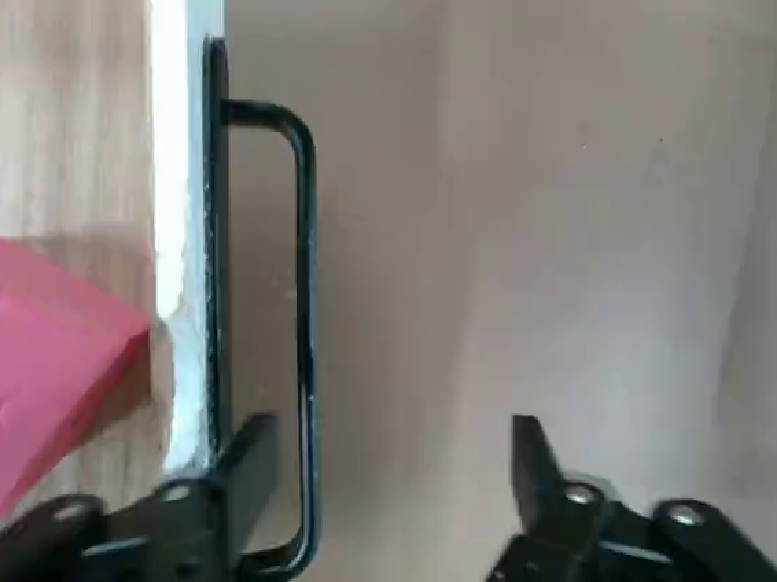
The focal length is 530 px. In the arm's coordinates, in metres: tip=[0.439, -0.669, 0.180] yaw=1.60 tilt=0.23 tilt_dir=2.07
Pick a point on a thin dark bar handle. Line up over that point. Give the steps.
Thin dark bar handle: at (283, 562)
Where the gripper would land: (359, 336)
Error right in the image ≈ -0.033 m
Error up in the image ≈ -0.036 m
Image right, in the arm's axes = (cos(yaw), sin(yaw)) = (cos(1.60), sin(1.60)) = (-0.029, 1.000)
Image up, in the arm's axes = (-sin(yaw), cos(yaw)) = (-1.000, -0.029)
Move = error right * image right + error up * image up = -0.033 * (-0.029, 1.000) + (-0.036) * (-1.000, -0.029) = (0.037, -0.032) m
New position = tip + move = (0.439, -0.669) + (0.037, -0.032) = (0.476, -0.701) m
Distance to move = sqrt(0.037^2 + (-0.032)^2) = 0.049 m
Lined up before the move (within 0.02 m)? 0.049 >= 0.02, so no
